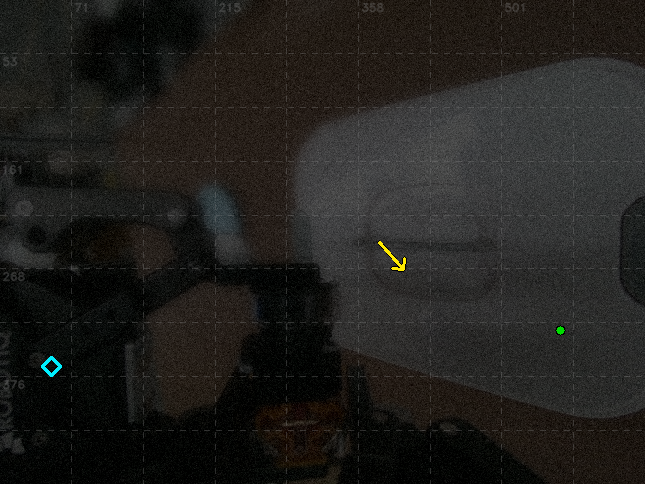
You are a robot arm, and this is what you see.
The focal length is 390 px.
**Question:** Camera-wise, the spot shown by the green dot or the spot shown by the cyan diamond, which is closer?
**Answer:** It looks like the spot shown by the cyan diamond is nearer.

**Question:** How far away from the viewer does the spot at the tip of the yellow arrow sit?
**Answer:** Approximately 13.5 inches.

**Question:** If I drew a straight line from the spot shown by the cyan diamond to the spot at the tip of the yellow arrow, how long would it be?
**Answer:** Best guess: 10.4 inches.

